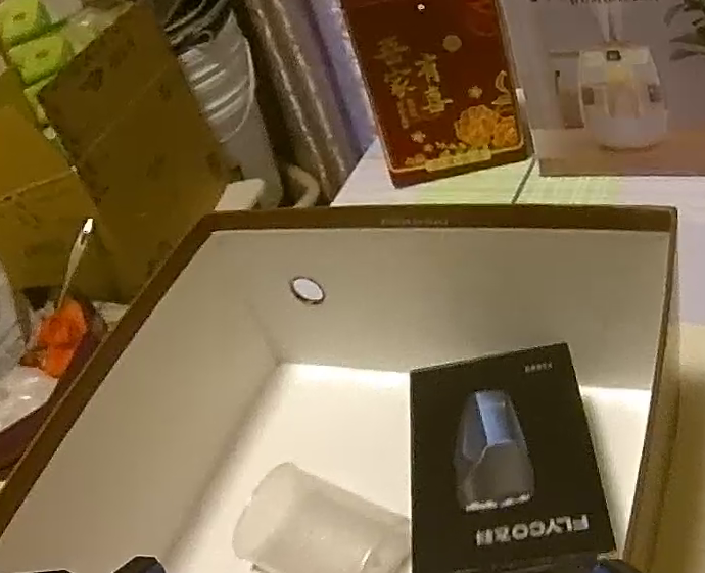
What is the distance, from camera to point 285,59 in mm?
1544

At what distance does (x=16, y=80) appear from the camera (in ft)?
4.090

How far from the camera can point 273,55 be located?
1.550 meters

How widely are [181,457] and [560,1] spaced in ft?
1.141

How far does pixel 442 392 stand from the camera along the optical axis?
34.6 cm

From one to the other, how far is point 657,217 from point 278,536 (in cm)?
22.0

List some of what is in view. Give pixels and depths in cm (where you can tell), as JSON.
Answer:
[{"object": "clear plastic roll", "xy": [325, 533]}, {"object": "open white-lined box", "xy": [483, 252], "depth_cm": 34.5}, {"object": "black FLYCO box", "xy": [509, 477], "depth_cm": 29.2}]

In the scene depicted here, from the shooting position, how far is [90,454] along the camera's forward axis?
0.327m

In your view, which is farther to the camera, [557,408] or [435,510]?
[557,408]

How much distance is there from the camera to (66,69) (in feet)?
3.288

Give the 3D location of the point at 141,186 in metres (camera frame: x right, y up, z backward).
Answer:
(-0.328, 0.161, -1.157)

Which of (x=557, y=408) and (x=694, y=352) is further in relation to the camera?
(x=694, y=352)

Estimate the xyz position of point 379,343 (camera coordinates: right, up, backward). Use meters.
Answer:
(0.015, -0.031, -0.415)

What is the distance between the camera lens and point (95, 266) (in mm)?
1089

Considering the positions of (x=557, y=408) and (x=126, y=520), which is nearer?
(x=557, y=408)

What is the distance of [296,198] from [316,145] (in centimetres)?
12.7

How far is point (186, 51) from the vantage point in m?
1.324

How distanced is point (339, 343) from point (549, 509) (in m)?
0.183
